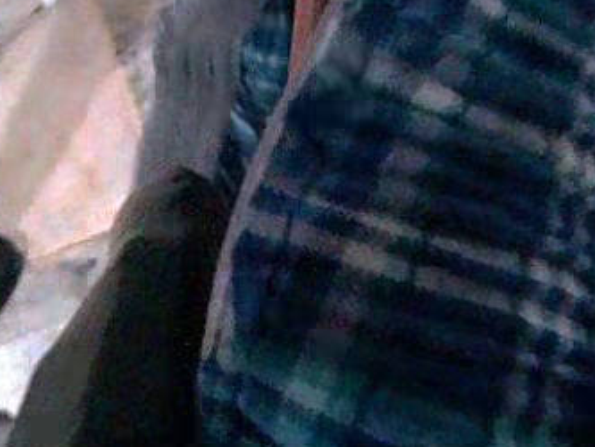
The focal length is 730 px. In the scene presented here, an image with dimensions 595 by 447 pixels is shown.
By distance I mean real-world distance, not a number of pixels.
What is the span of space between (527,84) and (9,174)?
0.837 metres

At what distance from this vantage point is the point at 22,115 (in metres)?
0.835

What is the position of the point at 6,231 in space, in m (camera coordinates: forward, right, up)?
(0.806, -0.330, -0.009)

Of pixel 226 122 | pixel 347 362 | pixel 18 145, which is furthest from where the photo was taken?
pixel 18 145

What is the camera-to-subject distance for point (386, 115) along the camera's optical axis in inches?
2.37

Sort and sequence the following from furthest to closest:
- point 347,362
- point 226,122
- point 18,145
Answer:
point 18,145 > point 226,122 > point 347,362

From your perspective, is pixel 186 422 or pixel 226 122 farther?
pixel 226 122

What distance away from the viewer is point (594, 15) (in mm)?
65

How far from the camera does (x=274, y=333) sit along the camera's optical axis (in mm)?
60

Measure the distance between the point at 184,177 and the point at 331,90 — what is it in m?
0.035

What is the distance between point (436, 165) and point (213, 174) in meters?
0.049

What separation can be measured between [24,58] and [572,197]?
0.884 metres

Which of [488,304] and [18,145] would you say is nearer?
[488,304]

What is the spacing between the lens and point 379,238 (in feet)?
0.199

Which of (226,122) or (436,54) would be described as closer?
(436,54)

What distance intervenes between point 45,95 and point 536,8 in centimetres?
85.1

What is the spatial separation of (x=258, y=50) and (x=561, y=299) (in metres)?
0.055

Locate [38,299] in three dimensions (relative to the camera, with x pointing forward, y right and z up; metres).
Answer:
(0.795, -0.287, -0.084)

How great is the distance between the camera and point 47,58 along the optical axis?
849 millimetres

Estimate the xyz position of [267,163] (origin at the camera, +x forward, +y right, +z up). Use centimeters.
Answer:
(6.2, -0.3, 0.5)

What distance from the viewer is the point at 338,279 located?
0.060 meters

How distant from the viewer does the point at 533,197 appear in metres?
0.063

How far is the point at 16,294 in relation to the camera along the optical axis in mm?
798
